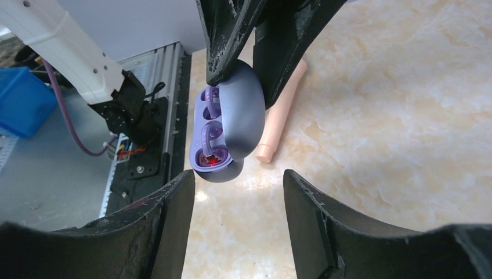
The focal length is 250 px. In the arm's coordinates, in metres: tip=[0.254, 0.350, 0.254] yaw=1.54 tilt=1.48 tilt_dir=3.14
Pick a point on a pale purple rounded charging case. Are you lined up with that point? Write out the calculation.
Pale purple rounded charging case: at (230, 104)
Going straight down, the gripper lands at: (239, 175)
Gap right in the image ≈ 0.010 m (measured in the arm's xy plane; from this camera angle, the point appears left of the landing spot)
Gap up in the image ≈ 0.012 m
Image right, in the arm's axes = (cos(yaw), sin(yaw)) = (cos(1.54), sin(1.54)) = (0.031, 1.000)
Image up, in the arm's axes = (-sin(yaw), cos(yaw)) = (-1.000, 0.031)
Move = gap right × image right + gap up × image up = 0.010 × (0.031, 1.000) + 0.012 × (-1.000, 0.031) = (-0.012, 0.010) m
New position = tip + move = (0.254, 0.350) + (-0.012, 0.010) = (0.242, 0.360) m
Distance to move = √((-0.012)² + 0.010²) = 0.016 m
Lined up (within 0.02 m)? 0.016 < 0.02, so yes
